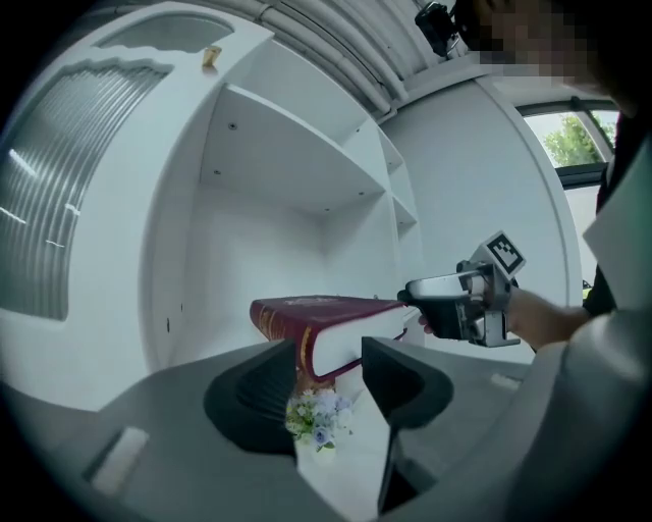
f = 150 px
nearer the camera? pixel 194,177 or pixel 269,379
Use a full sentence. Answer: Of pixel 194,177 and pixel 269,379, the lower depth value goes to pixel 269,379.
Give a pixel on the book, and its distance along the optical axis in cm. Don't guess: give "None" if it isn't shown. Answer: 327,321, 12 cm
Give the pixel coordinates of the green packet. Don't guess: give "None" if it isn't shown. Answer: None
